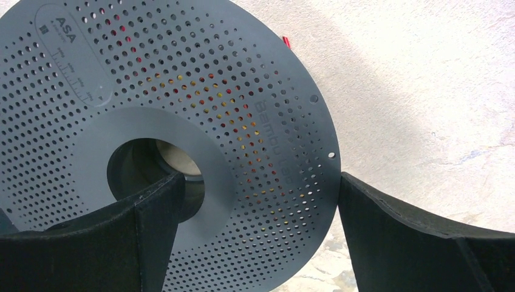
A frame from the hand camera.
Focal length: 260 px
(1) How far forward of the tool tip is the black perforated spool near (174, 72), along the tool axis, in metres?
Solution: Approximately 0.020 m.
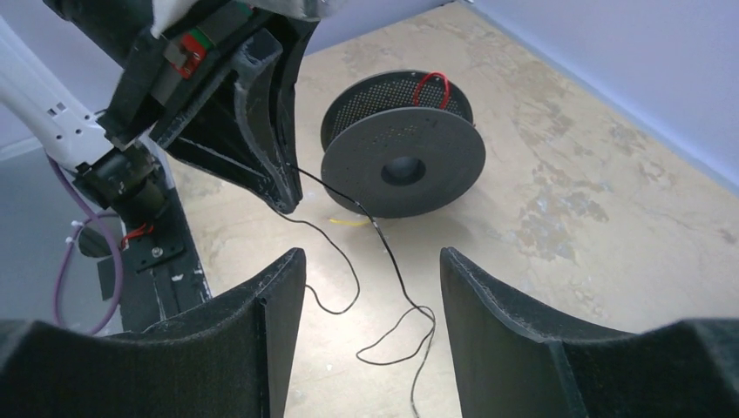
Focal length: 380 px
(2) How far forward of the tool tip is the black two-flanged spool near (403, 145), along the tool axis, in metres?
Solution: Approximately 0.241 m.
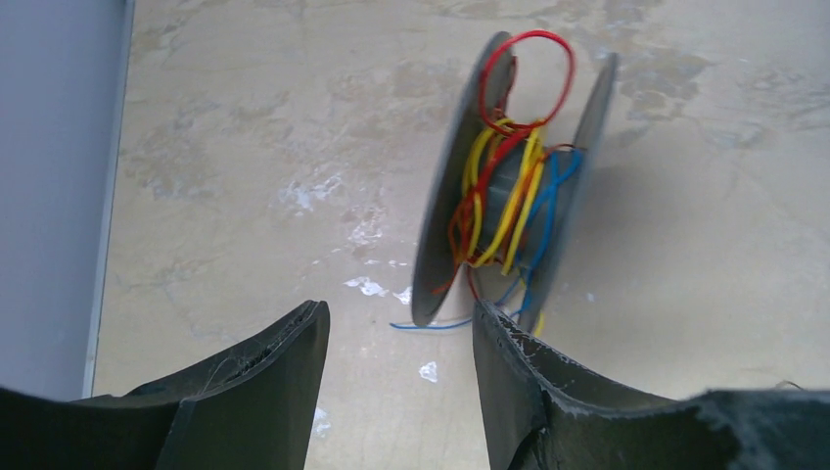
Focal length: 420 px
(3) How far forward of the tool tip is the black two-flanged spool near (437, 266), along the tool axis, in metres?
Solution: Approximately 0.070 m.
